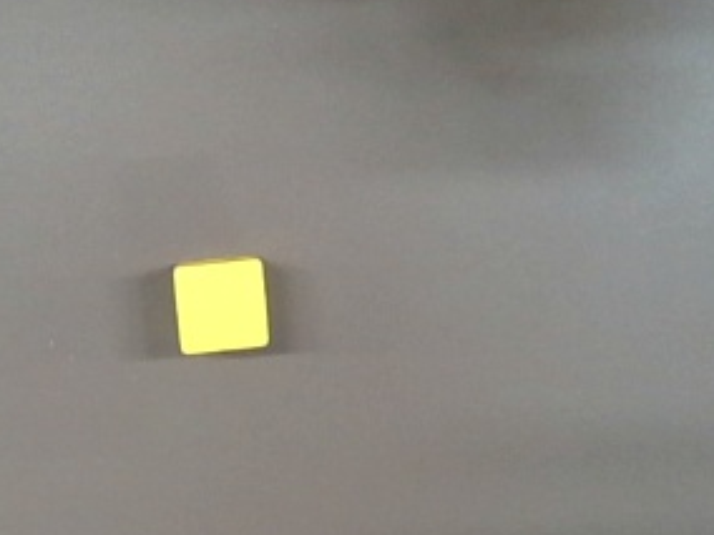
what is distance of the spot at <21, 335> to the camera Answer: 56.8 cm
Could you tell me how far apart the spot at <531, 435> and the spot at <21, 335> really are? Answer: 32.2 cm
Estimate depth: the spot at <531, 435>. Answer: 62.3 cm
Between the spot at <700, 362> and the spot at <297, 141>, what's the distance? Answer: 28.4 cm
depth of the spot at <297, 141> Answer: 58.7 cm
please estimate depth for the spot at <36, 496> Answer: 57.6 cm
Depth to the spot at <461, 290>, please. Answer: 60.9 cm
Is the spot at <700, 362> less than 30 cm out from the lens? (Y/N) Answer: N
